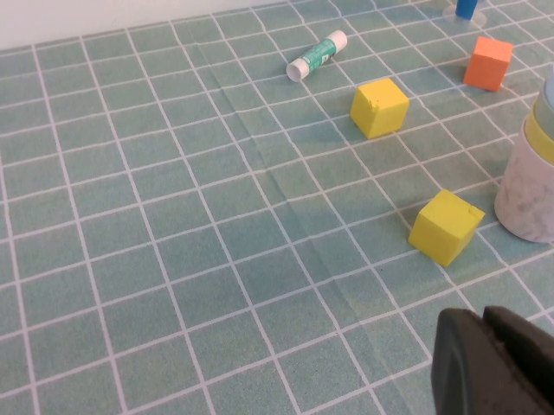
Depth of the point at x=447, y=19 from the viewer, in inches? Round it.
Around 25 in.
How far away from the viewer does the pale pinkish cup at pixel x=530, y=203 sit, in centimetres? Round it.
39 cm or so.
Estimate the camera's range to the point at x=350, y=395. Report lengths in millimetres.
Somewhere near 329 mm.
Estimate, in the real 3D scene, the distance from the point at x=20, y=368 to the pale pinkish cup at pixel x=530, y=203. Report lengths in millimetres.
Just about 363 mm.
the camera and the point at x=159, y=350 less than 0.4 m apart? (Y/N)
Y
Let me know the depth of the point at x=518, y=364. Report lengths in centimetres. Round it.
9 cm, roughly.
